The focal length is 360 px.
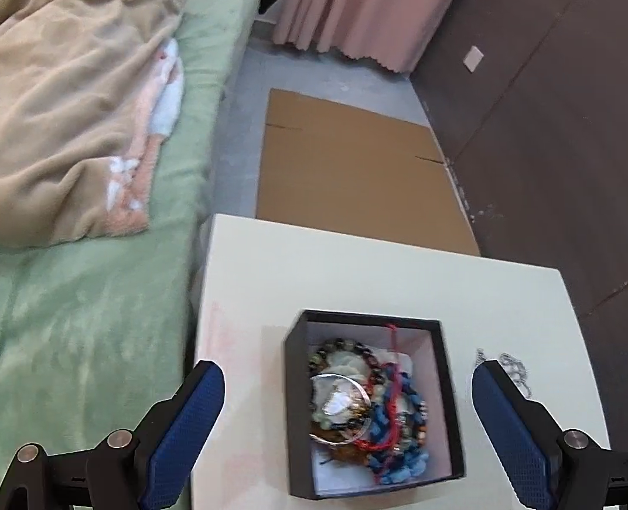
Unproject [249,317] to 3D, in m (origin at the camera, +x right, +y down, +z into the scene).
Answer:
(-0.050, 0.048, 0.271)

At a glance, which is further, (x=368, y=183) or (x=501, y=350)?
(x=368, y=183)

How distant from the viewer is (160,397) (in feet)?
0.732

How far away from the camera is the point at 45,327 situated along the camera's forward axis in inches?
8.49

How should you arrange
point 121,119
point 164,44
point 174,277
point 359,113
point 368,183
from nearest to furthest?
point 174,277, point 121,119, point 164,44, point 368,183, point 359,113

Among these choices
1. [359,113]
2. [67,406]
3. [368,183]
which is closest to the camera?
[67,406]

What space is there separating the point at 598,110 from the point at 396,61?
42.10 inches

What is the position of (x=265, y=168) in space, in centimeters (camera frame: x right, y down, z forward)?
(-14.2, -24.5, 100.5)

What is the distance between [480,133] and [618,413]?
3.202ft

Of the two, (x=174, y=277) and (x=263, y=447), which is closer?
(x=263, y=447)

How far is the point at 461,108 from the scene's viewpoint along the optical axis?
1.221 metres

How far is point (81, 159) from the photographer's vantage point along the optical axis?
257 millimetres

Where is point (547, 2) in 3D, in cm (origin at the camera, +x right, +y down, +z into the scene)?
(71.7, -82.5, 75.7)

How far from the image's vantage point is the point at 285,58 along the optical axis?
1428 millimetres

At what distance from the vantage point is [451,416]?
0.214 meters

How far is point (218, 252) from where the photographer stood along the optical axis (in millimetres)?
294

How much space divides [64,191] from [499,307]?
434 mm

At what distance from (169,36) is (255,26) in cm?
117.5

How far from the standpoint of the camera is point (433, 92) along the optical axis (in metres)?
1.421

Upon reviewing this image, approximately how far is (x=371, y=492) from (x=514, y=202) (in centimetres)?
98.8

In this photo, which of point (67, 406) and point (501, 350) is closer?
point (67, 406)

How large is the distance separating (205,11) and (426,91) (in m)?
1.198

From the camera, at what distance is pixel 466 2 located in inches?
46.65
